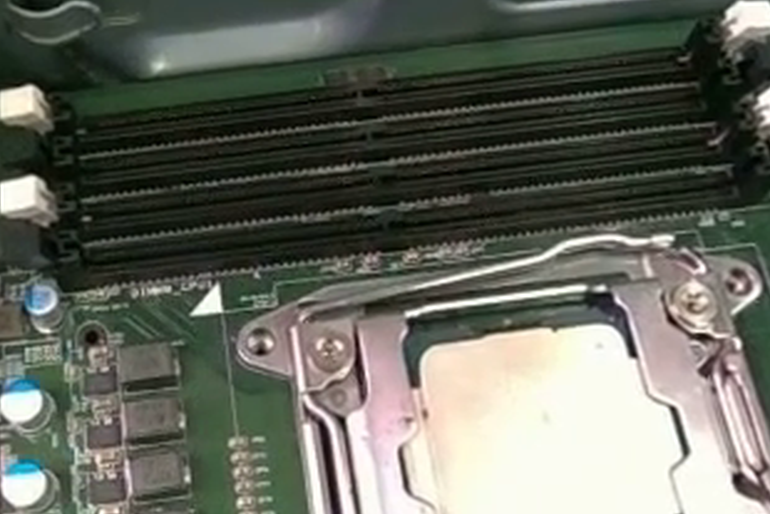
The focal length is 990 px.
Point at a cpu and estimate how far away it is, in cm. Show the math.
Pixel: (555, 440)
Edge pixels: (409, 466), (678, 439)
Size in pixels = sqrt((678 - 409)^2 + (466 - 439)^2) = 270 px
Real size ≈ 4.9 cm
Distance from the camera = focal length * real size / size in pixels = 990 * 4.9 / 270 = 18.0 cm
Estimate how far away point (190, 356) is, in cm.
19.0
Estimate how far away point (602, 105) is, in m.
0.205
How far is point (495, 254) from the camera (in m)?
0.196
